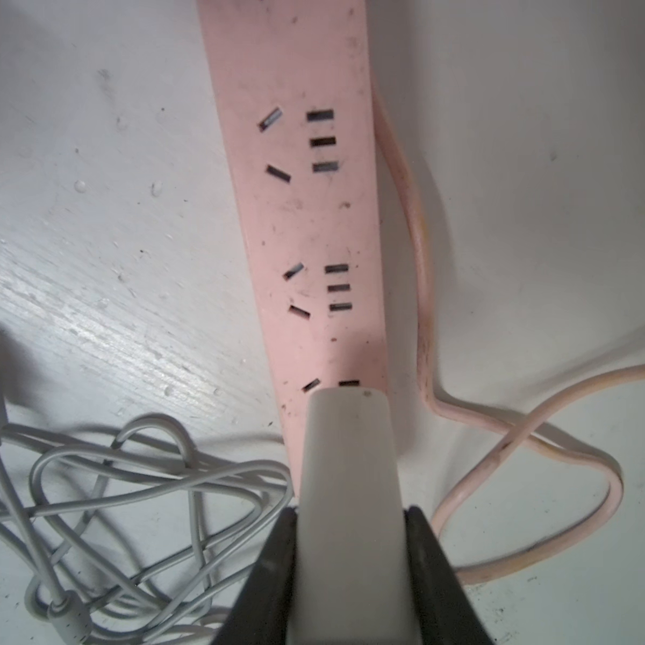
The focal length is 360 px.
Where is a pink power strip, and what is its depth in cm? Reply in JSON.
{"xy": [286, 50], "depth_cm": 9.7}
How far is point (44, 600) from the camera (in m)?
0.19
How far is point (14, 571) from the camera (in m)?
0.18
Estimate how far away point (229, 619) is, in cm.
6.1
